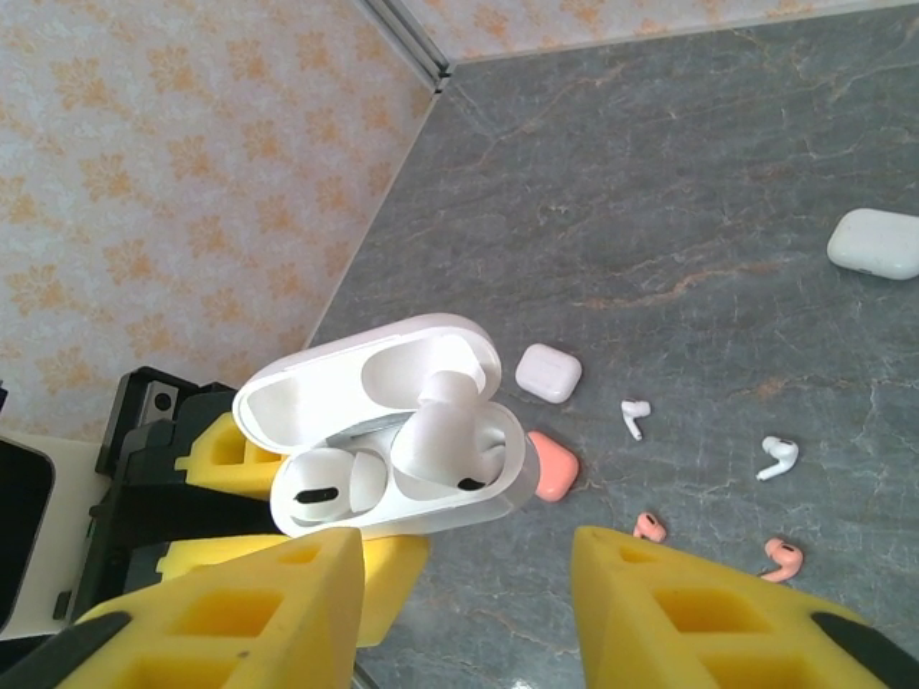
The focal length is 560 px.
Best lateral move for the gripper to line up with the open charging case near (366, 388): left.
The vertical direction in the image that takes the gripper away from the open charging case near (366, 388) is down.
